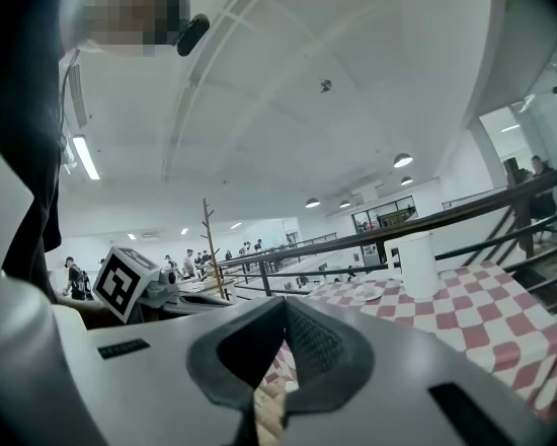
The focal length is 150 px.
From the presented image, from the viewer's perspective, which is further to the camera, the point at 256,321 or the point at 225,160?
the point at 225,160

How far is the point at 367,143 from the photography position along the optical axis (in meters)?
3.809

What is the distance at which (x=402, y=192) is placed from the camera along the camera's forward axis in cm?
529.3

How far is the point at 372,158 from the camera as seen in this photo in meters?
4.502

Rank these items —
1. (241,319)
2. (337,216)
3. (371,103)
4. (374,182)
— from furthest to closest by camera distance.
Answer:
1. (337,216)
2. (374,182)
3. (371,103)
4. (241,319)

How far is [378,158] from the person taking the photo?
14.804 ft

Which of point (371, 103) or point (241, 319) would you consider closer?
point (241, 319)

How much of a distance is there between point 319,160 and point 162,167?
4313 millimetres

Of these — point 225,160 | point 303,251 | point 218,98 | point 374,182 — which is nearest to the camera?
point 303,251

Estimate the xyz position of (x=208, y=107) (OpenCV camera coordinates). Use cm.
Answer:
(-129.2, -207.2, 227.4)

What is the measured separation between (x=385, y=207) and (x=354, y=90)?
5203 mm

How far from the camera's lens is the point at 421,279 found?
0.427 meters

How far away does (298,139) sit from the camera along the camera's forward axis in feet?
11.685

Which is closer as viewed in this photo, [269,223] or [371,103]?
[371,103]

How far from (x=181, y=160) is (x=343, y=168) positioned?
4.982 m

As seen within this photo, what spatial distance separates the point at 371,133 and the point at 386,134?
1.717 feet

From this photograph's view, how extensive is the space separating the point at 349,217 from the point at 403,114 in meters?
4.918

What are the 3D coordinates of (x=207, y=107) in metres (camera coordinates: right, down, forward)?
(-1.307, -2.067, 2.264)

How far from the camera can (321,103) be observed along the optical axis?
262.8cm

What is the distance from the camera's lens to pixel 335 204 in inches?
269.32

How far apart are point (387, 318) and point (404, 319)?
6.3cm

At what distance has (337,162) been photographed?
4637 millimetres

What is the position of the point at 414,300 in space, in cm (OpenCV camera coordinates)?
(52.7, 30.3, 43.0)
